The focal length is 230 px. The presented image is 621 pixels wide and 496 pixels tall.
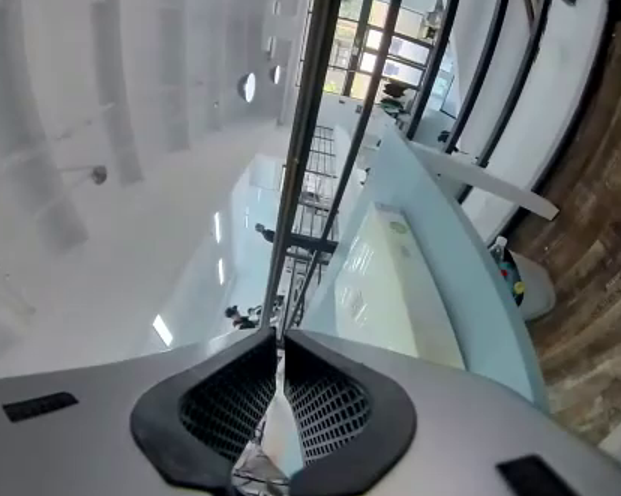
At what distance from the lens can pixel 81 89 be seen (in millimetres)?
1414

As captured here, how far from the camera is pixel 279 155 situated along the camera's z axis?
16.737 ft

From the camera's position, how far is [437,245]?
0.30 metres

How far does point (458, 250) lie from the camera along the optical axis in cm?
25.6

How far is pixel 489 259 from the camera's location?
0.22m
